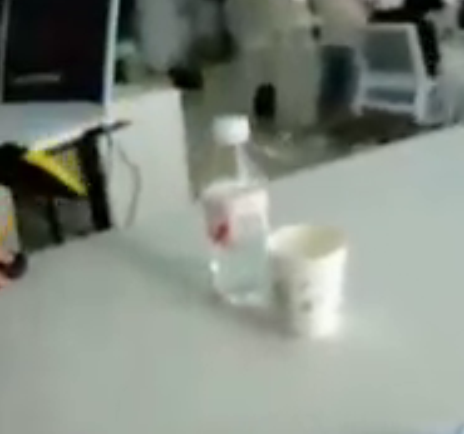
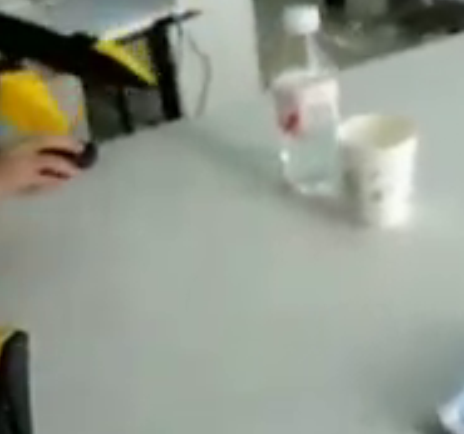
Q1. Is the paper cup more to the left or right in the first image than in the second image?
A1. left

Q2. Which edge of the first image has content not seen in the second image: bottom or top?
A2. top

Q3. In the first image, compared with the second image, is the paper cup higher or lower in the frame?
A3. lower

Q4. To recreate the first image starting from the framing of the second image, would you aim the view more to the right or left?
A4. right

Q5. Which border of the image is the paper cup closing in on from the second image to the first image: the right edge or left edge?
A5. left edge

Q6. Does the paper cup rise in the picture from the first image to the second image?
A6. yes

